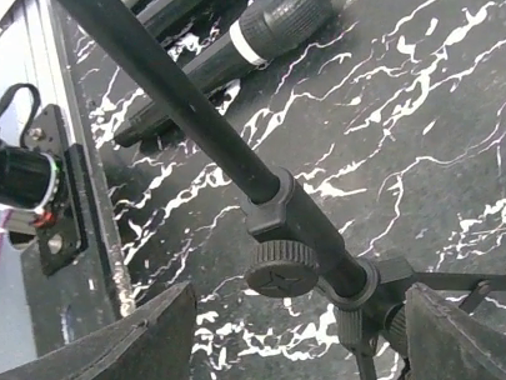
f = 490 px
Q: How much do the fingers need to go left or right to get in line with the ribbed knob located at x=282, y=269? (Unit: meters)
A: Left 0.005 meters.
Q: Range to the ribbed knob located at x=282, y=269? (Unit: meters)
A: About 0.139 meters.
